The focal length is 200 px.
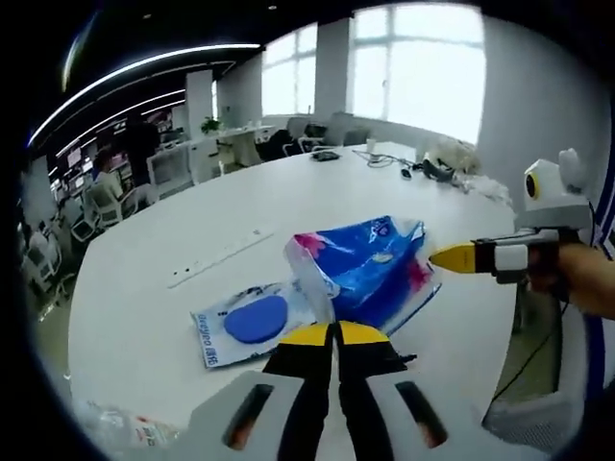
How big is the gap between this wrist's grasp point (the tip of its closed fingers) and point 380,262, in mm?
68

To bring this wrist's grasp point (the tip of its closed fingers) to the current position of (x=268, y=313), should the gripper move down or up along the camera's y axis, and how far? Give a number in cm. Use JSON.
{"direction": "down", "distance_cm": 7.0}

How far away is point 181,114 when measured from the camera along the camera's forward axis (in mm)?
3711

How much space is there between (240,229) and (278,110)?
3828 millimetres

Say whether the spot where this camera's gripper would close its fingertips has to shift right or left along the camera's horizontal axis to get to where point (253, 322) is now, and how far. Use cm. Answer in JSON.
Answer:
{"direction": "left", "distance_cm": 11.3}

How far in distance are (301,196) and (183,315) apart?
1.640ft

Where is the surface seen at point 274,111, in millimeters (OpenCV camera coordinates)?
(-1077, -2511, 3430)

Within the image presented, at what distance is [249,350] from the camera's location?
24.2cm

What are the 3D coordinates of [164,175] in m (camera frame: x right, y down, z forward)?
(-1.392, -0.526, 1.260)

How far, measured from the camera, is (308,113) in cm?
283.2

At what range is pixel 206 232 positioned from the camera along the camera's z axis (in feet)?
1.59

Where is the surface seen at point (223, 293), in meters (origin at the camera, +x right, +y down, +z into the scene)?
(-0.194, 0.105, 0.332)

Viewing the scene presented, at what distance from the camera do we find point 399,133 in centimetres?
206.2

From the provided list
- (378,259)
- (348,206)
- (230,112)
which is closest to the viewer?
(378,259)

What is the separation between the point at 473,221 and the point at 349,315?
67.4cm

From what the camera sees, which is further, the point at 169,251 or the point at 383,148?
the point at 383,148

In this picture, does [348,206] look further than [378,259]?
Yes

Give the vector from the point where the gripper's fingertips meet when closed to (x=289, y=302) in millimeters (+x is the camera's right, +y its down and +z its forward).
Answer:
(-60, 56, 194)

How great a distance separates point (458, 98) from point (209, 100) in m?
5.42

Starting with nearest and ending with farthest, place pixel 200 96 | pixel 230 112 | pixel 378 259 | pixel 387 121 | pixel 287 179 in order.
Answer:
pixel 378 259
pixel 287 179
pixel 387 121
pixel 200 96
pixel 230 112

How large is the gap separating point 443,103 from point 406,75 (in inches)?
21.36

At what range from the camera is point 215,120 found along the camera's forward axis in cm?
259.3

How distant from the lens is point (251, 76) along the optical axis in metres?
3.37

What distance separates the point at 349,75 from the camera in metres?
2.06

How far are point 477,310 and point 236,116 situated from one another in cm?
588.6

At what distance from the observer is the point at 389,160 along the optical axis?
1.09 meters

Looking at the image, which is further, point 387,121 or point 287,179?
point 387,121
